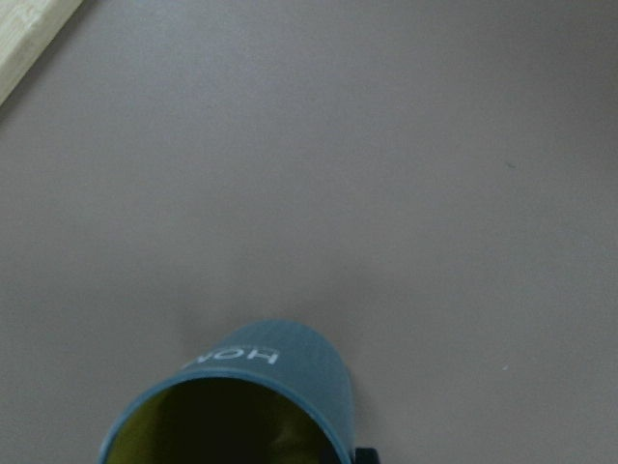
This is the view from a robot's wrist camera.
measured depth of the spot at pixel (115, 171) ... 26.5 cm.
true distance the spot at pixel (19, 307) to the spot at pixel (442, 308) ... 24.4 cm.
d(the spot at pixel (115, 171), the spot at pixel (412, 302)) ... 18.8 cm.
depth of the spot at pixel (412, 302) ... 24.7 cm.
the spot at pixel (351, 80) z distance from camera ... 26.0 cm.
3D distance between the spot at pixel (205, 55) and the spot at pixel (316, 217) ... 11.9 cm.
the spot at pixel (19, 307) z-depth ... 26.2 cm.
